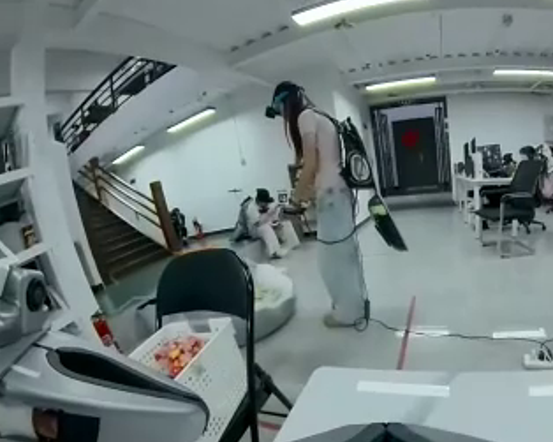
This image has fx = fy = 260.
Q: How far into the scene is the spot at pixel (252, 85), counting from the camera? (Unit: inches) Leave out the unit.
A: 194
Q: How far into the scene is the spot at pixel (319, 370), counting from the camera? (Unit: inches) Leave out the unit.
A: 26
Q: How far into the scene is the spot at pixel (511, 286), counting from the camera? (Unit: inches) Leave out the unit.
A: 55
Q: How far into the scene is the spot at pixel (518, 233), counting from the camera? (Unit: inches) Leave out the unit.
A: 97
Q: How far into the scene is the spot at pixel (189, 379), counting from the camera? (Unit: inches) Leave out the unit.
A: 21
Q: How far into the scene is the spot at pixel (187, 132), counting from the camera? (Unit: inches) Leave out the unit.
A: 228
